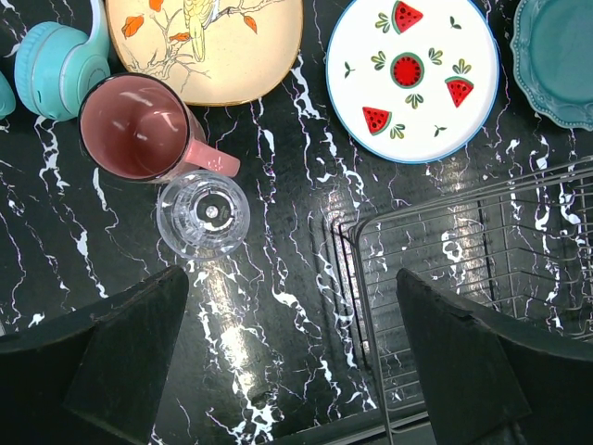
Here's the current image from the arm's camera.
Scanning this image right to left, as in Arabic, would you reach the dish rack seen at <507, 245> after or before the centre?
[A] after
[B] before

B

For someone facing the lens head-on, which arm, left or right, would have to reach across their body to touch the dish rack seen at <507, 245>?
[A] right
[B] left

A

